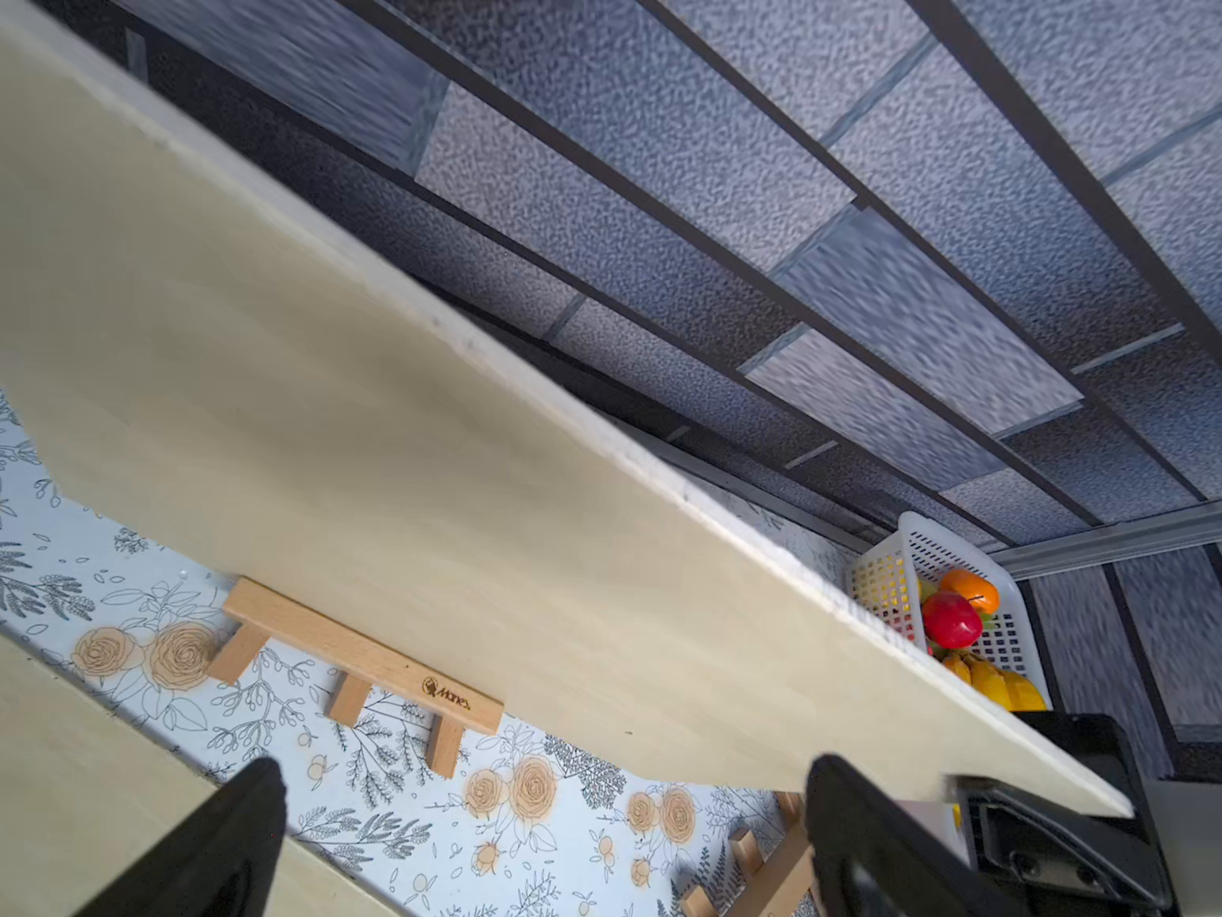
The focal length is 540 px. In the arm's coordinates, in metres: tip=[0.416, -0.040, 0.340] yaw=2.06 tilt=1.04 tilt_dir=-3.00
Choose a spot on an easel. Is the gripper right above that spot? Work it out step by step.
Easel: pixel (270, 613)
Where the gripper would land: (292, 771)
Error right in the picture ≈ -0.034 m
Error up in the picture ≈ 0.076 m
Picture right, in the arm's axes = (cos(yaw), sin(yaw)) = (cos(2.06), sin(2.06)) = (-0.470, 0.883)
Picture up, in the arm's axes = (-sin(yaw), cos(yaw)) = (-0.883, -0.470)
Move = error right · picture right + error up · picture up = -0.034 · (-0.470, 0.883) + 0.076 · (-0.883, -0.470) = (-0.051, -0.066) m
New position = tip + move = (0.416, -0.040) + (-0.051, -0.066) = (0.365, -0.106) m
Distance to move = √((-0.051)² + (-0.066)²) = 0.083 m
Lined up (within 0.02 m)? 0.083 ≥ 0.02, so no
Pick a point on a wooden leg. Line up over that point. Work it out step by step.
Wooden leg: pixel (349, 697)
Where the gripper would land: (292, 771)
Error right in the picture ≈ 0.028 m
Error up in the picture ≈ 0.043 m
Picture right, in the arm's axes = (cos(yaw), sin(yaw)) = (cos(2.06), sin(2.06)) = (-0.470, 0.883)
Picture up, in the arm's axes = (-sin(yaw), cos(yaw)) = (-0.883, -0.470)
Move = error right · picture right + error up · picture up = 0.028 · (-0.470, 0.883) + 0.043 · (-0.883, -0.470) = (-0.051, 0.005) m
New position = tip + move = (0.416, -0.040) + (-0.051, 0.005) = (0.365, -0.035) m
Distance to move = √((-0.051)² + 0.005²) = 0.051 m
Lined up already (within 0.02 m)? 0.051 ≥ 0.02, so no
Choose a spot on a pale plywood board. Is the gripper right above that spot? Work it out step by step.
Pale plywood board: pixel (249, 392)
Where the gripper would land: (292, 771)
Error right in the picture ≈ -0.062 m
Error up in the picture ≈ 0.090 m
Picture right, in the arm's axes = (cos(yaw), sin(yaw)) = (cos(2.06), sin(2.06)) = (-0.470, 0.883)
Picture up, in the arm's axes = (-sin(yaw), cos(yaw)) = (-0.883, -0.470)
Move = error right · picture right + error up · picture up = -0.062 · (-0.470, 0.883) + 0.090 · (-0.883, -0.470) = (-0.050, -0.097) m
New position = tip + move = (0.416, -0.040) + (-0.050, -0.097) = (0.366, -0.137) m
Distance to move = √((-0.050)² + (-0.097)²) = 0.109 m
Lined up (within 0.02 m)? 0.109 ≥ 0.02, so no
